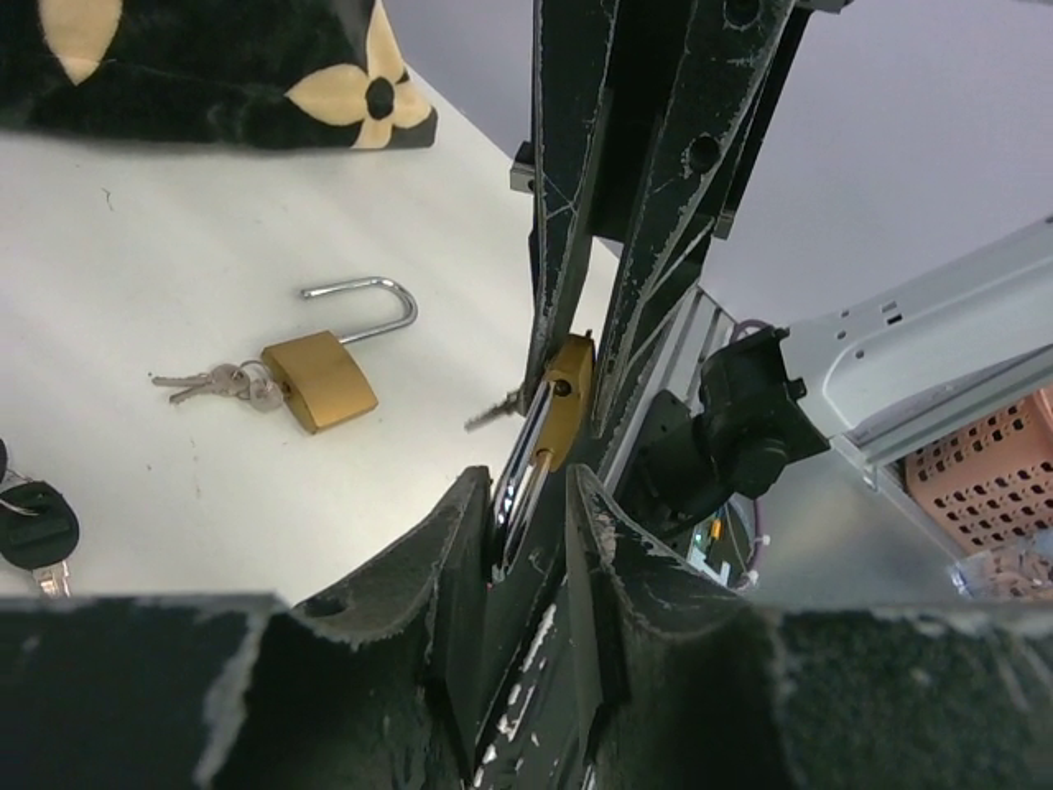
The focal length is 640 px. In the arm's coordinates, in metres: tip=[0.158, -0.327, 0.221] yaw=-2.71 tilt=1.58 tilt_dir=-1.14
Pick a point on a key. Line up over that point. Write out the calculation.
Key: pixel (41, 530)
Where the gripper would land: (525, 476)
Gap right in the picture ≈ -0.109 m
Gap up in the picture ≈ 0.043 m (measured parallel to the ground, though from here the point appears below the landing spot)
Picture right, in the arm's axes = (cos(yaw), sin(yaw)) = (cos(-2.71), sin(-2.71)) = (-0.908, -0.418)
Picture up, in the arm's axes = (-sin(yaw), cos(yaw)) = (0.418, -0.908)
Move = gap right × picture right + gap up × picture up = -0.109 × (-0.908, -0.418) + 0.043 × (0.418, -0.908) = (0.117, 0.007) m
Goal = tip + move = (0.158, -0.327) + (0.117, 0.007) = (0.275, -0.320) m
Distance to move = √(0.117² + 0.007²) = 0.117 m
Lined up to begin with (within 0.02 m)? 0.117 ≥ 0.02, so no
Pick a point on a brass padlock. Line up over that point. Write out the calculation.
Brass padlock: pixel (326, 390)
Where the gripper would land: (525, 476)
Gap right in the picture ≈ -0.016 m
Gap up in the picture ≈ 0.155 m
Picture right, in the arm's axes = (cos(yaw), sin(yaw)) = (cos(-2.71), sin(-2.71)) = (-0.908, -0.418)
Picture up, in the arm's axes = (-sin(yaw), cos(yaw)) = (0.418, -0.908)
Move = gap right × picture right + gap up × picture up = -0.016 × (-0.908, -0.418) + 0.155 × (0.418, -0.908) = (0.079, -0.134) m
Goal = tip + move = (0.158, -0.327) + (0.079, -0.134) = (0.237, -0.461) m
Distance to move = √(0.079² + (-0.134)²) = 0.156 m
Lined up to begin with (within 0.02 m)? 0.156 ≥ 0.02, so no
